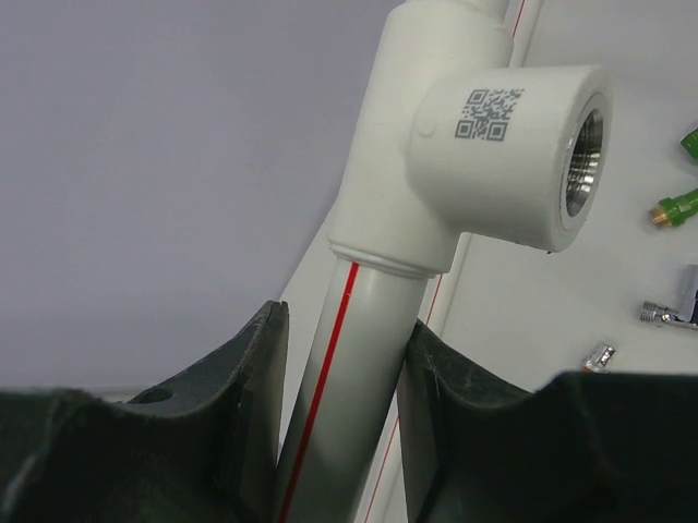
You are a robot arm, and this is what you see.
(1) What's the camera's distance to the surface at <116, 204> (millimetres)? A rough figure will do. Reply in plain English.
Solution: Along the camera's viewing axis, the surface at <116, 204> is 491 millimetres out.
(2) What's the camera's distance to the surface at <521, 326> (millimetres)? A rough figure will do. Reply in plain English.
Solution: Along the camera's viewing axis, the surface at <521, 326> is 456 millimetres out.
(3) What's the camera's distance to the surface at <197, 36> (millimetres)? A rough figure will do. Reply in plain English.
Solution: Along the camera's viewing axis, the surface at <197, 36> is 445 millimetres out.
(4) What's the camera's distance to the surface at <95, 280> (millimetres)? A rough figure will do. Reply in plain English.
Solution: Along the camera's viewing axis, the surface at <95, 280> is 527 millimetres out.
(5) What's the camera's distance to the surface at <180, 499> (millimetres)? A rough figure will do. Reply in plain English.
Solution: Along the camera's viewing axis, the surface at <180, 499> is 57 millimetres out.
